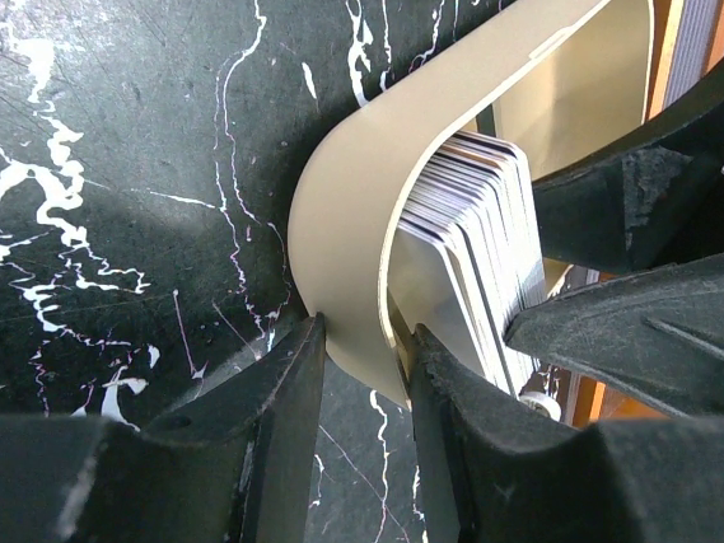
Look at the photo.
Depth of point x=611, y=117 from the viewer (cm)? 24cm
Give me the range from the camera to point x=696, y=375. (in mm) 141mm
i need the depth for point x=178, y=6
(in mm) 109mm
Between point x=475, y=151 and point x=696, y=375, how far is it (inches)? 4in
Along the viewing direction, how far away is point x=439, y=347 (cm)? 12cm
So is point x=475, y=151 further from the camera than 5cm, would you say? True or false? true
